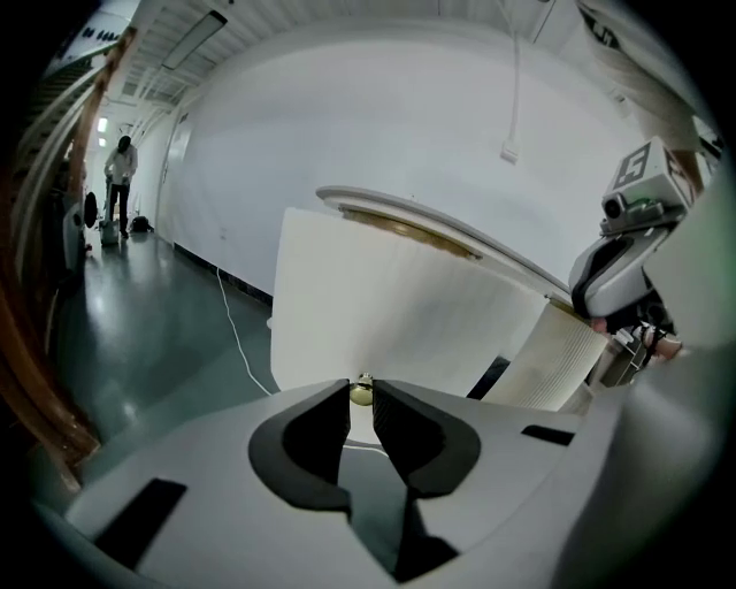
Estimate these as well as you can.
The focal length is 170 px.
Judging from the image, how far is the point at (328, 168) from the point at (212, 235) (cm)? Roughly 123.7 centimetres.
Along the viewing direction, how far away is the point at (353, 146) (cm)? Roughly 77.1 centimetres.
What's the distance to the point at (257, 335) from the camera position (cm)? Roughly 90.7 centimetres.
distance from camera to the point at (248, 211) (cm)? Roughly 104.1 centimetres.
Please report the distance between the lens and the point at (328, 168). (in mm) Roughly 837 millimetres.
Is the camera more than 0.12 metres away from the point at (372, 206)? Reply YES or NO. YES.
